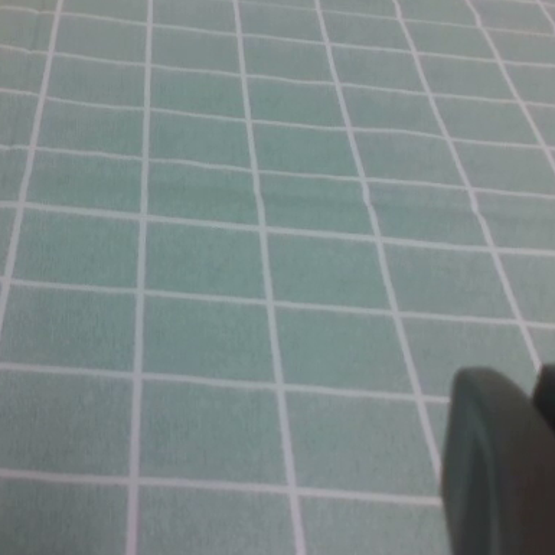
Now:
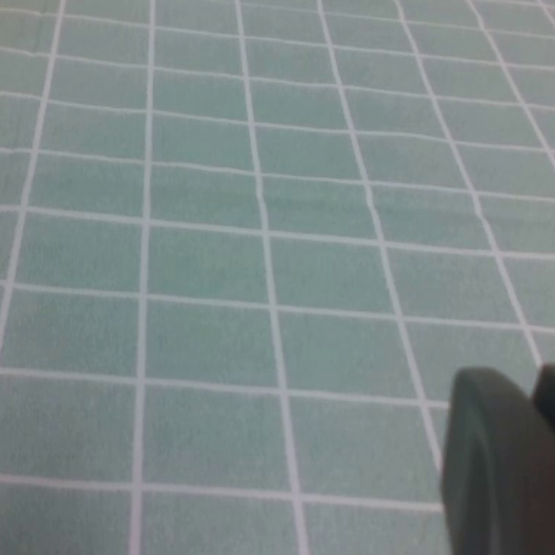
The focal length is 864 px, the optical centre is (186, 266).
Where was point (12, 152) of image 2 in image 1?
[9, 148]
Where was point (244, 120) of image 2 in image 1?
[241, 117]
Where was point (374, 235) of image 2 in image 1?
[370, 231]
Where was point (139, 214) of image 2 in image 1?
[136, 210]
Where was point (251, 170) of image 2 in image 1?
[248, 167]
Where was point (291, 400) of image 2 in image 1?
[288, 394]
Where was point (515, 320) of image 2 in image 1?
[511, 316]
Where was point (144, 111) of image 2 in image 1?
[142, 108]
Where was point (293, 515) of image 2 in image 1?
[289, 508]
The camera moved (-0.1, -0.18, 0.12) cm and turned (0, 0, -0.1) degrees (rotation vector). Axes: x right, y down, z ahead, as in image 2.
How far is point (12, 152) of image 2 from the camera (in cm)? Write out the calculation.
In image 1: (9, 148)
Lens distortion: small
With the camera's turn undone = (9, 148) rotated by (0, 0, 0.1) degrees = (9, 148)
Disparity in y = 148 - 152 = -4 px, too small to triangulate
Estimated depth ≈ 40.3 cm
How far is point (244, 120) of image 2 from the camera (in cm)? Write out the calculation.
In image 1: (241, 117)
Lens distortion: small
With the camera's turn undone = (241, 117) rotated by (0, 0, 0.1) degrees = (241, 117)
Disparity in x = 241 - 244 = -3 px, too small to triangulate
Estimated depth ≈ 45.6 cm
